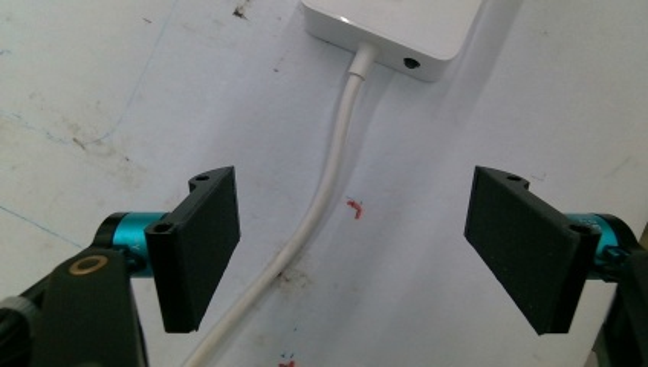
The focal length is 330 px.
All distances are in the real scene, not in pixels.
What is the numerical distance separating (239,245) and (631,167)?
8.70 inches

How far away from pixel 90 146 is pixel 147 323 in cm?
11.2

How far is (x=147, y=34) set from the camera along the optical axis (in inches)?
8.00

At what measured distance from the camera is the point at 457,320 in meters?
0.180

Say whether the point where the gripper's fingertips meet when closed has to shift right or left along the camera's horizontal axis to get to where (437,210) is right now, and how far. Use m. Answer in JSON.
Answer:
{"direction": "right", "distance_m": 0.054}

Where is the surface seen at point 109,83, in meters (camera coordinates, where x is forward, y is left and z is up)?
(0.203, 0.132, 0.062)

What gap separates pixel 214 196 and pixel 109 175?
147mm

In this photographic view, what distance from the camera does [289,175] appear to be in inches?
7.54

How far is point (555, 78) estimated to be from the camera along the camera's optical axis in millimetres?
184

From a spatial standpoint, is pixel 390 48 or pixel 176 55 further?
pixel 176 55

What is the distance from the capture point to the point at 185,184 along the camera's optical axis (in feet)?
0.641

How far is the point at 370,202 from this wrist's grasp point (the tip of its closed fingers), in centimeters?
7.5

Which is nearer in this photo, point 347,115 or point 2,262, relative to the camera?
point 347,115

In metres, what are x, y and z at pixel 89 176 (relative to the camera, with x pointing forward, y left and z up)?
(0.200, 0.143, 0.004)

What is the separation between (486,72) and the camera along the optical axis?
18.7 centimetres

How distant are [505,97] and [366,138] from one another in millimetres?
81

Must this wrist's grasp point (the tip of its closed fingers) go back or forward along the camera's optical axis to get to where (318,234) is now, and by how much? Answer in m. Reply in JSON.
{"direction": "forward", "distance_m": 0.074}

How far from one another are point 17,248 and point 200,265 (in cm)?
19.8

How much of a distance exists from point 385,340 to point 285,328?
5.6 cm

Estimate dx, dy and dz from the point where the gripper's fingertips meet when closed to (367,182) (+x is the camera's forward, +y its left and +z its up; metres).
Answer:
(0.074, -0.015, 0.008)

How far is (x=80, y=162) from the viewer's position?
0.660 ft

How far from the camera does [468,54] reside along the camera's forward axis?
0.188 meters

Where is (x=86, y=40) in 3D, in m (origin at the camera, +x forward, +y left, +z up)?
(0.206, 0.149, 0.090)

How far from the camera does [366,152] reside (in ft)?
0.619

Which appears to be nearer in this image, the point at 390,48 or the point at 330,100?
the point at 390,48
